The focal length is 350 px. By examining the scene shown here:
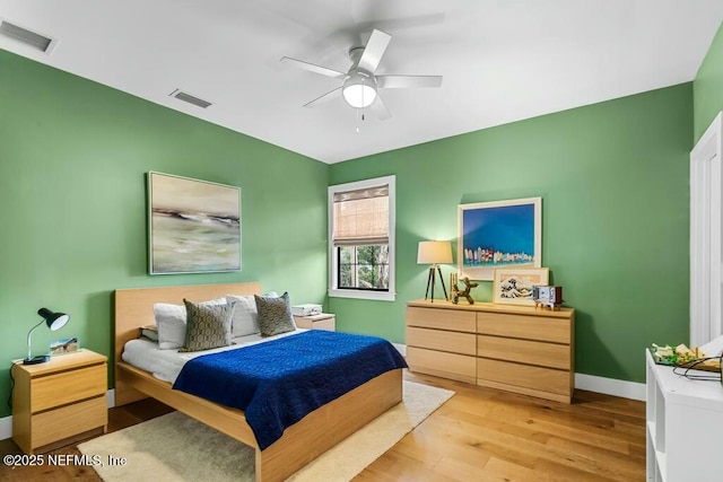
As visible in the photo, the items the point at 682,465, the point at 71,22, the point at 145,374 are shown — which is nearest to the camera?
the point at 682,465

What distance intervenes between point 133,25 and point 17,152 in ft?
4.36

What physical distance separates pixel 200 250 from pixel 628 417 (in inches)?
163

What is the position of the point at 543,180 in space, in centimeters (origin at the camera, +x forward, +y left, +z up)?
(366, -190, 63)

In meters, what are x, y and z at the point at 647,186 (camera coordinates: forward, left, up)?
(3.14, -2.55, 0.48)

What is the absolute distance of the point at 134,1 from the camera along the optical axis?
82.4 inches

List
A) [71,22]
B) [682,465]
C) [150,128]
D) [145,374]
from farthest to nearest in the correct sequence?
[150,128] → [145,374] → [71,22] → [682,465]

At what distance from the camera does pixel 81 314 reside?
2.90 m

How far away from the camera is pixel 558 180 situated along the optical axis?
358 centimetres

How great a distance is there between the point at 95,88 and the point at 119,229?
1208mm

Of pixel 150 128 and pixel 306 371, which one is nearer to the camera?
pixel 306 371

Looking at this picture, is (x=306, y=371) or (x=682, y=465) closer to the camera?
(x=682, y=465)

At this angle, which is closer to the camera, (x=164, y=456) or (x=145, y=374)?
(x=164, y=456)

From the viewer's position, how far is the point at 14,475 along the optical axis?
211 centimetres

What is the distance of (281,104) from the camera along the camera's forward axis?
3.46 meters

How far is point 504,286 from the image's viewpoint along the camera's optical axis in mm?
3793

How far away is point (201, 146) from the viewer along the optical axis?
12.3ft

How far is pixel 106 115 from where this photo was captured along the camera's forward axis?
3061mm

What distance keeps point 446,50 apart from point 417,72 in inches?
13.7

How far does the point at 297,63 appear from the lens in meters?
2.30

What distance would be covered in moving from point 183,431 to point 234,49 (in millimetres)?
2851

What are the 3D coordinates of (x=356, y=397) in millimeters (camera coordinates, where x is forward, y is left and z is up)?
(2662, 38, -1187)

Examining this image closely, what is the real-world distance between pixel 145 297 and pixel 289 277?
1798 mm
